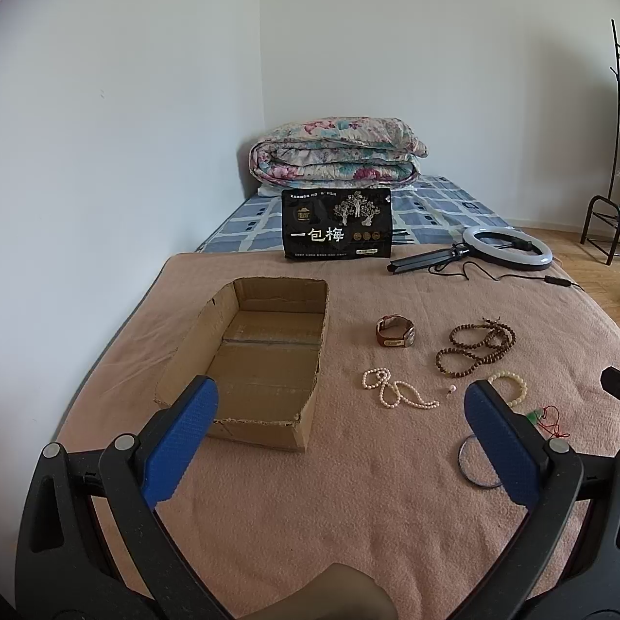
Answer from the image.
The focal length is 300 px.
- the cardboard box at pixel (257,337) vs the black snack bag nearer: cardboard box
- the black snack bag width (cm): 15.2
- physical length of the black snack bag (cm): 23.6
